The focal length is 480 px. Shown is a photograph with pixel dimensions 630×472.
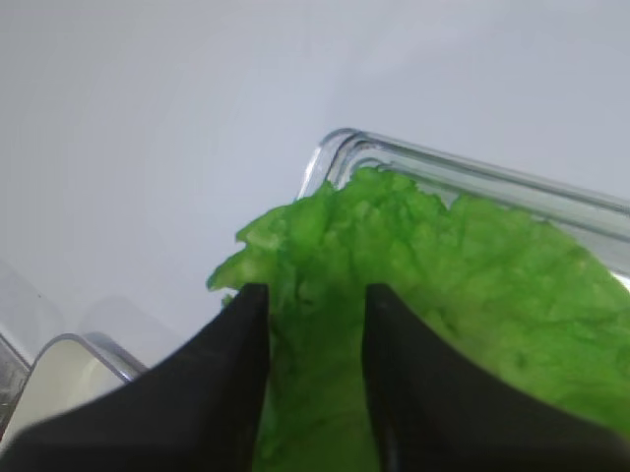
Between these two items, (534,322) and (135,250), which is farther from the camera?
(135,250)

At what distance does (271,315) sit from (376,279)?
0.034 metres

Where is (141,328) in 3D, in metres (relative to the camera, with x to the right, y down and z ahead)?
(-0.099, 0.060, 0.270)

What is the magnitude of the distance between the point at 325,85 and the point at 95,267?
0.181 m

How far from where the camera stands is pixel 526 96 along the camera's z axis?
0.642 feet

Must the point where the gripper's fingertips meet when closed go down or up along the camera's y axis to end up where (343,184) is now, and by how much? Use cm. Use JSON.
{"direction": "up", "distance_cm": 3.6}

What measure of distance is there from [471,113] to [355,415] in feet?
0.435

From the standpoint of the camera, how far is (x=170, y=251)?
0.273 meters

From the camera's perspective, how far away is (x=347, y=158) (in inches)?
5.85

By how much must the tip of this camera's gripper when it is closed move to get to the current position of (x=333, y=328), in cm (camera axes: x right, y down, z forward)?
(0.5, 0.6, 1.8)

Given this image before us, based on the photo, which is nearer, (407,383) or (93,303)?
(407,383)

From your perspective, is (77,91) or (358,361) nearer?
(358,361)

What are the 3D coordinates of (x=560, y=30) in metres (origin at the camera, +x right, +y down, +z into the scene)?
(0.098, -0.077, 0.195)

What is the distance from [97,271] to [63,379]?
6.4 centimetres

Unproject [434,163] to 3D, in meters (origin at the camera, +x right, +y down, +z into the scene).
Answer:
(0.035, -0.017, 0.146)

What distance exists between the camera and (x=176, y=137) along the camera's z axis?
0.294m

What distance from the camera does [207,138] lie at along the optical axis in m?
0.281

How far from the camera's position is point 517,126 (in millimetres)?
195

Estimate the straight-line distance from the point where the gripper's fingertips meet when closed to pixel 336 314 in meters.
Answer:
0.019

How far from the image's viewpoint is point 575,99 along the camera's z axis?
0.610ft

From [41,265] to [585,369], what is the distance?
1.070ft

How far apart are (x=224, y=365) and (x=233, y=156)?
200 mm

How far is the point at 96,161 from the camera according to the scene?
1.073 ft

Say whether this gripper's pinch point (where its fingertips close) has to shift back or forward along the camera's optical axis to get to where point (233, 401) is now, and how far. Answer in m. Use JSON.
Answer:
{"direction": "back", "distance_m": 0.044}

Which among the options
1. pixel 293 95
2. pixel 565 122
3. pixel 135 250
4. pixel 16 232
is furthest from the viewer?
pixel 16 232

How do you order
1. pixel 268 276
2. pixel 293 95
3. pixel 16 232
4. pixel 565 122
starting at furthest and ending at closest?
pixel 16 232
pixel 293 95
pixel 565 122
pixel 268 276

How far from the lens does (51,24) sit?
40.4 cm
